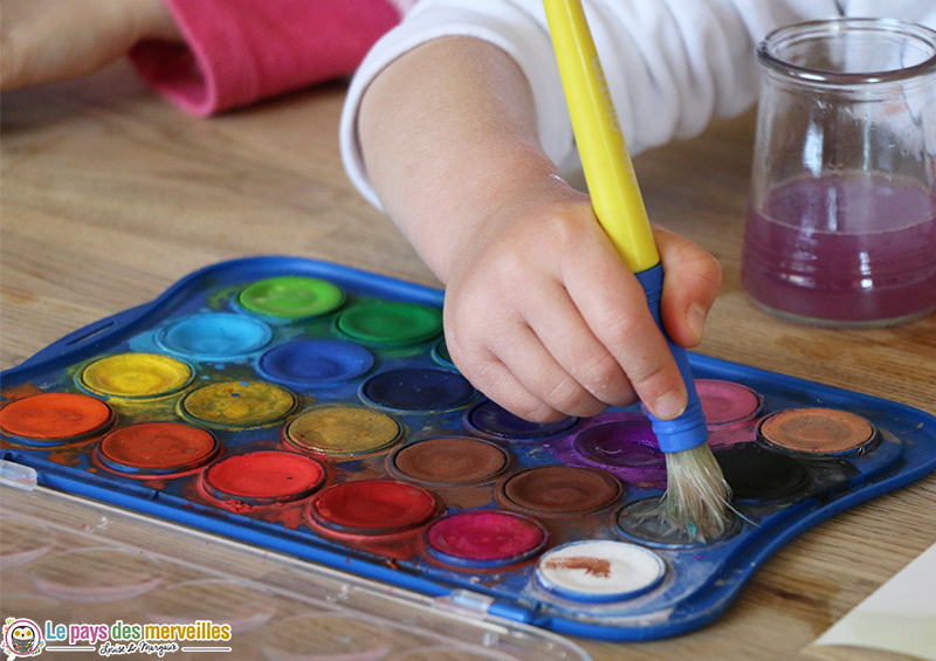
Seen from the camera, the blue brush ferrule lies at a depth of forty-one centimetres.
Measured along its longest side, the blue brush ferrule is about four centimetres.
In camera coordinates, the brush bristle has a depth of forty-one centimetres.
